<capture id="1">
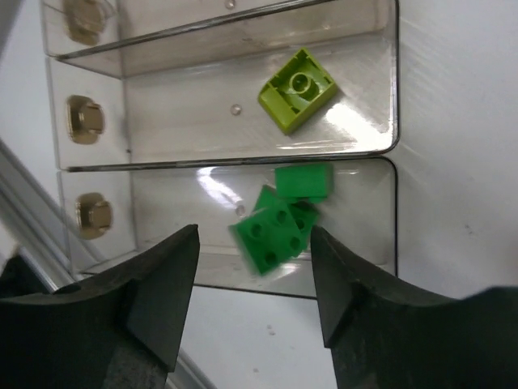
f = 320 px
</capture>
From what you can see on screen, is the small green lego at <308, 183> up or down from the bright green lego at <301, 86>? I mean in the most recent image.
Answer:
down
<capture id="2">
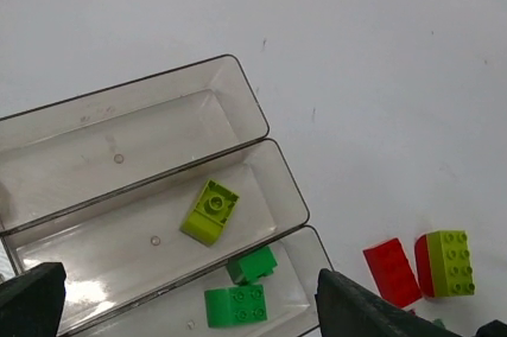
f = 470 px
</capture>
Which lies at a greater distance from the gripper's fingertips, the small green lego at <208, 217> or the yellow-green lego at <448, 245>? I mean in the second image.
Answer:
yellow-green lego
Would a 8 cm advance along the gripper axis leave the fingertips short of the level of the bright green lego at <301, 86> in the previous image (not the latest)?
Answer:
yes
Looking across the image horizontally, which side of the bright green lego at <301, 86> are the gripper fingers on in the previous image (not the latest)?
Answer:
left
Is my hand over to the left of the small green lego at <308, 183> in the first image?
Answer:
yes
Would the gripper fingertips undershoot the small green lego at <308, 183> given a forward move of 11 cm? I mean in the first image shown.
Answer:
no
